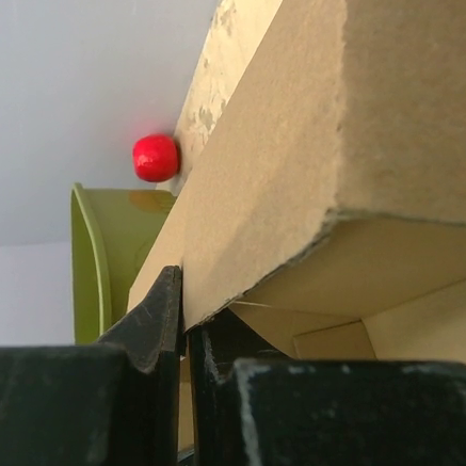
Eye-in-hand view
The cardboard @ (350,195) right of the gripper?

yes

